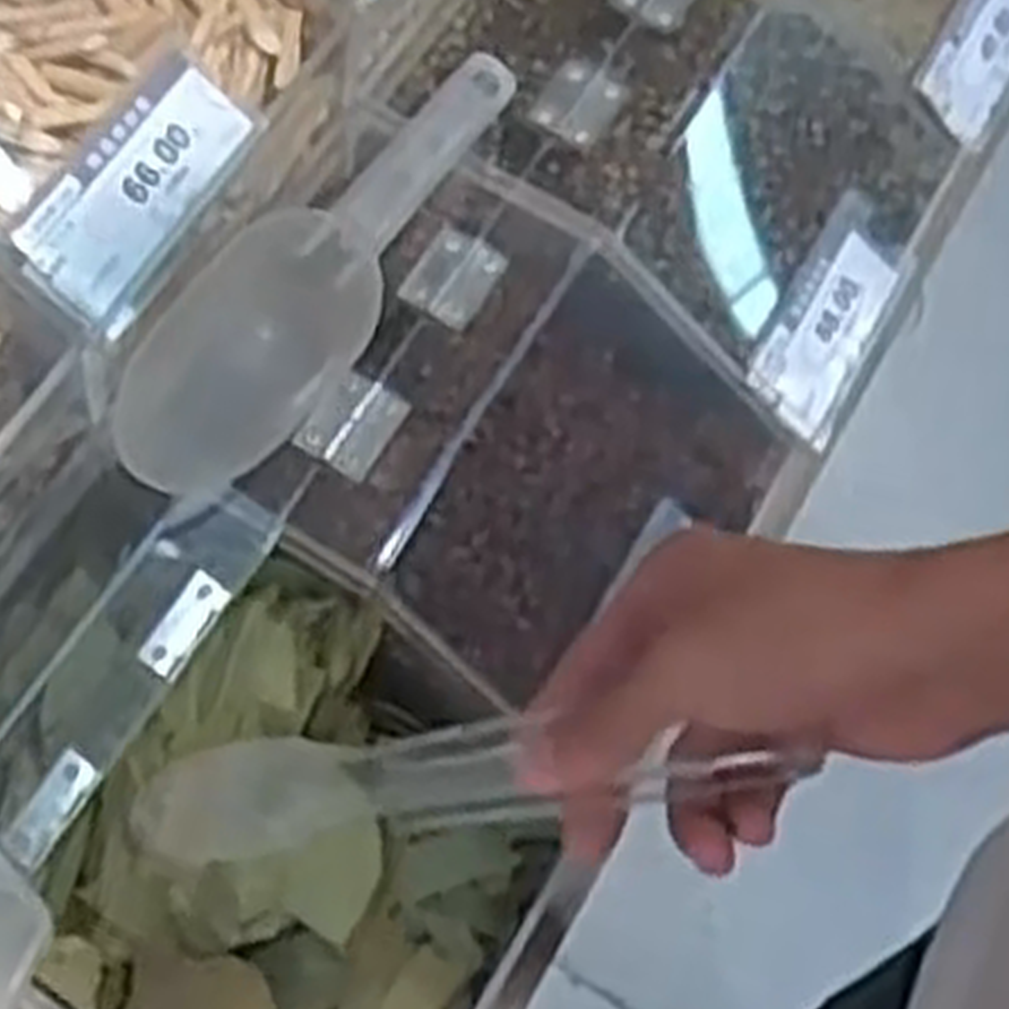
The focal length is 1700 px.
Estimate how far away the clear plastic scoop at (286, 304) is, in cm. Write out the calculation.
Edges: (501, 61), (136, 479)
True size ~ 19.7 cm
Size in pixels = sqrt((501 - 136)**2 + (479 - 61)**2) = 555 px
Distance from the camera = focal length * true size / size in pixels = 1700 * 19.7 / 555 = 60.3 cm
